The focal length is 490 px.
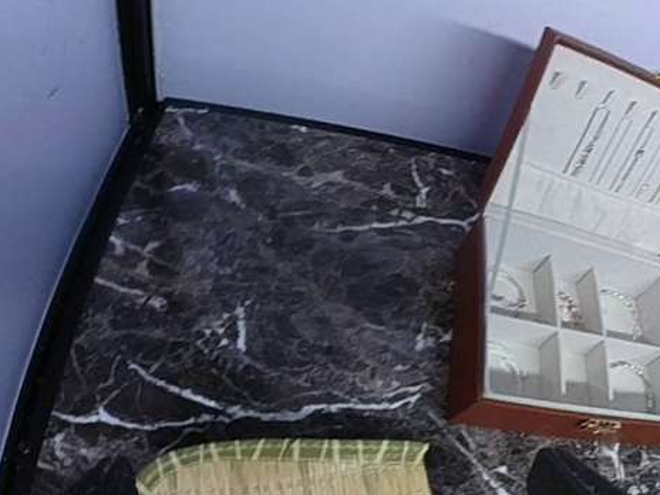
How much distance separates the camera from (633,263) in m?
0.43

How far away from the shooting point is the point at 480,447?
0.36 meters

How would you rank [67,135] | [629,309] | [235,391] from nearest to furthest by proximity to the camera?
[235,391]
[67,135]
[629,309]

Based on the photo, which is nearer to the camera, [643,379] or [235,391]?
[235,391]

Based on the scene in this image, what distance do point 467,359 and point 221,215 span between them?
0.25 m

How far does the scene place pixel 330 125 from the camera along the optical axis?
0.55m

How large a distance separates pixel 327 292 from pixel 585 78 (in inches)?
11.09

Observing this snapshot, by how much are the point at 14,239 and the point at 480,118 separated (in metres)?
0.49

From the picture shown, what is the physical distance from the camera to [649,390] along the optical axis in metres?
0.40

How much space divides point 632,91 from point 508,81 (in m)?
0.17

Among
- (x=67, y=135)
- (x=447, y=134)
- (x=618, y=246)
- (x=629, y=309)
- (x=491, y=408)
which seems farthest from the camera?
(x=447, y=134)

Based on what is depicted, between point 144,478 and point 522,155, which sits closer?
point 144,478

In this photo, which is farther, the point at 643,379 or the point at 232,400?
the point at 643,379

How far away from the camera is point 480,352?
344 mm

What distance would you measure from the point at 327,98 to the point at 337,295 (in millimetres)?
237

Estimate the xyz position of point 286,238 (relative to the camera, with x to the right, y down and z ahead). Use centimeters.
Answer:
(-3.9, -0.8, 44.0)

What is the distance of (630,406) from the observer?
1.285ft

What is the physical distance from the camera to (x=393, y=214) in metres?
0.48

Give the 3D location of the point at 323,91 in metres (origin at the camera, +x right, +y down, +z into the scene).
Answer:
(-0.007, -0.172, 0.524)

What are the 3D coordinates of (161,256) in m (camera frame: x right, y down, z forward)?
(-0.145, 0.009, 0.404)

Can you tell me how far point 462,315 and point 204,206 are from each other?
9.88 inches

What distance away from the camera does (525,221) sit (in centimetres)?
42.4

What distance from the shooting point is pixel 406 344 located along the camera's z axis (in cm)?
40.0
